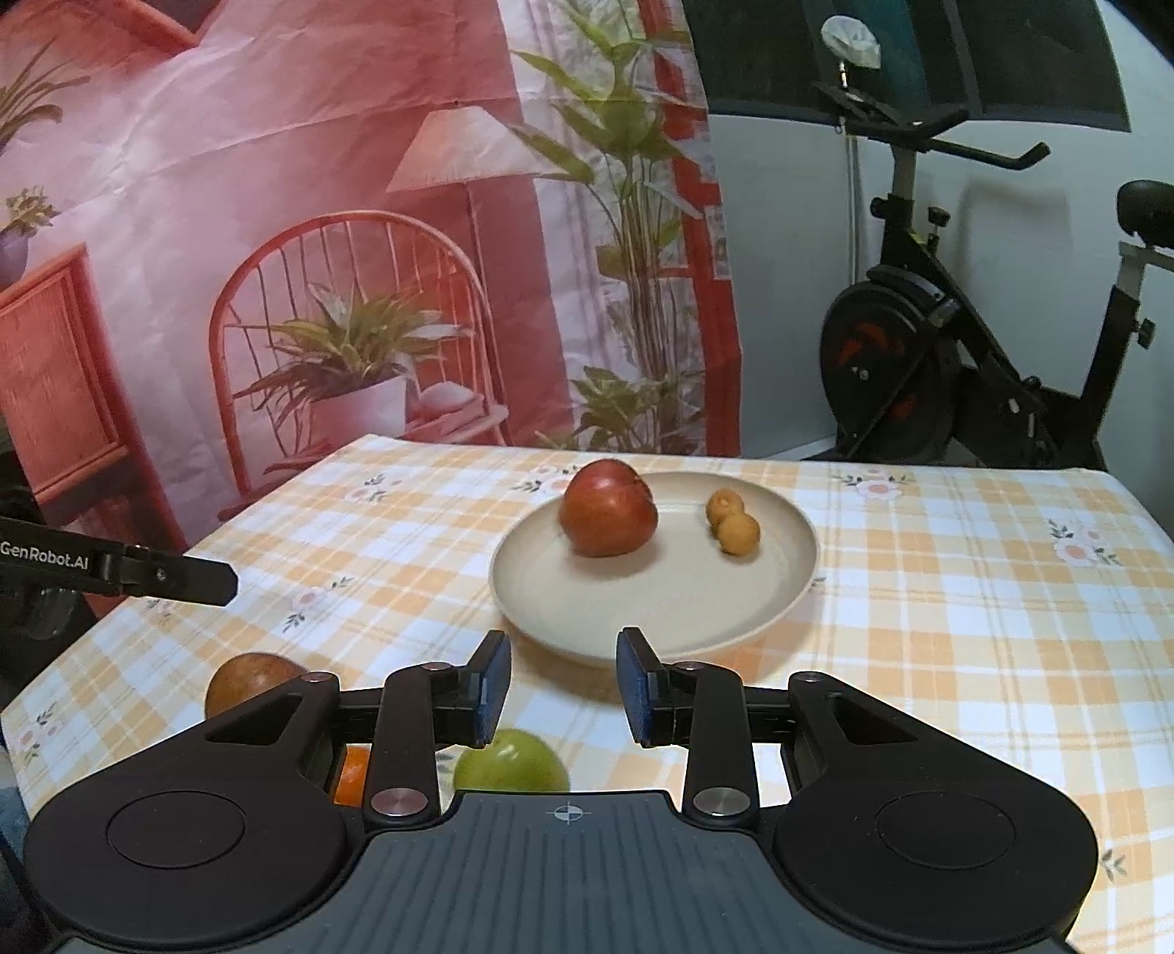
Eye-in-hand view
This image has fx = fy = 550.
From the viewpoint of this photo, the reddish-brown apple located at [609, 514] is 32.9 cm away.
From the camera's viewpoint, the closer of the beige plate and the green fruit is the green fruit.
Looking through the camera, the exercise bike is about 109.4 cm away.
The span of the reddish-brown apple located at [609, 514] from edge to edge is 6.0 cm.
